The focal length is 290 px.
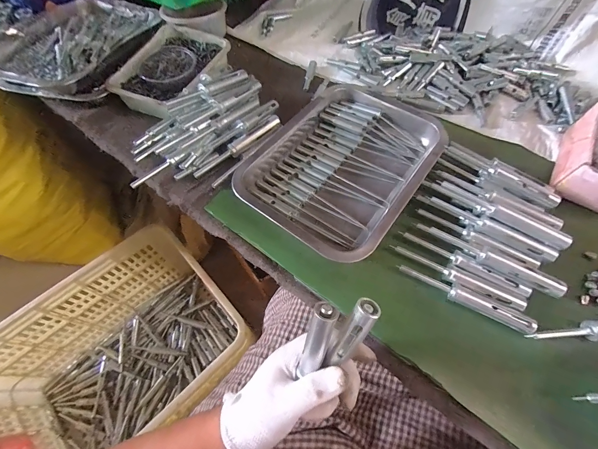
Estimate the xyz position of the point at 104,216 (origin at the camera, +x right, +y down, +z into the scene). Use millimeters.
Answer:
(-609, -24, 906)

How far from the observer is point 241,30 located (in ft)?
1.837

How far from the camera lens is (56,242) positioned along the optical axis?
2.808 feet

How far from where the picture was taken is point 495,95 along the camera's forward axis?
0.456m

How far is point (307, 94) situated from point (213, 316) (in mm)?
680

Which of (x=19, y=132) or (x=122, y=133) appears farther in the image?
(x=19, y=132)

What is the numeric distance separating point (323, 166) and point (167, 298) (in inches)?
28.85

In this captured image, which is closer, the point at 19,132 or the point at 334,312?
the point at 334,312

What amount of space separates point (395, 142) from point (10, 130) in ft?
2.528

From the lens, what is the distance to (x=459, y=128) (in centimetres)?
43.1

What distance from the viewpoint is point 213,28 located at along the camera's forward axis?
505 mm

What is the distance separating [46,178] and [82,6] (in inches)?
16.31

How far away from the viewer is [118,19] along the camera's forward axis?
1.662ft

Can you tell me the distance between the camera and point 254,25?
1.858ft

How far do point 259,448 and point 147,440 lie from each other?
4.39 inches

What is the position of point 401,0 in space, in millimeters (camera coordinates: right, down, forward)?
(200, -438, 564)

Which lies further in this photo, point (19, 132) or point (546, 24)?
point (19, 132)

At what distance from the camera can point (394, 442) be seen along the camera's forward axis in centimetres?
36.5

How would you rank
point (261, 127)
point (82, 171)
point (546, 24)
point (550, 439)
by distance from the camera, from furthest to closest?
point (82, 171), point (546, 24), point (261, 127), point (550, 439)

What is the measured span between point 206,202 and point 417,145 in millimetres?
299

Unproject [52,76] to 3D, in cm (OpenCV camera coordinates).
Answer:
(-36.2, -21.8, 42.5)

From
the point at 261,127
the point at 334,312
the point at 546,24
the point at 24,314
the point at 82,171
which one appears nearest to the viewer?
the point at 334,312

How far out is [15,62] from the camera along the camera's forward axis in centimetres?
45.3
